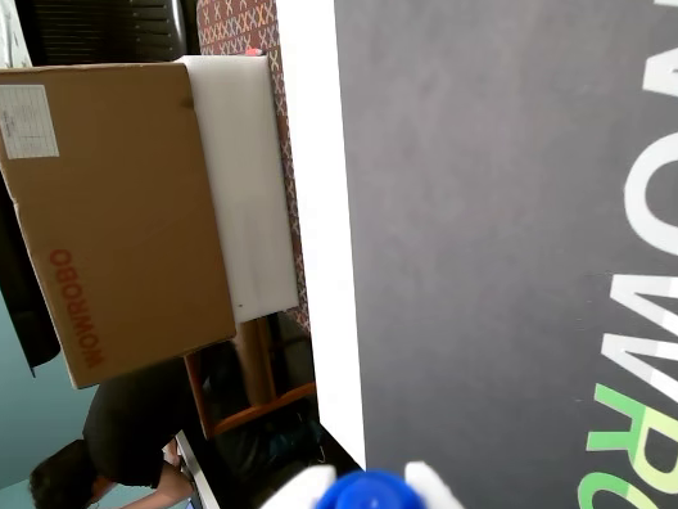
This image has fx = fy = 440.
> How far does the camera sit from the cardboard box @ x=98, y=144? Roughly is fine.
54 cm, roughly.
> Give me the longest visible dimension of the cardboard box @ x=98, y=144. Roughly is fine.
That's around 40 cm.
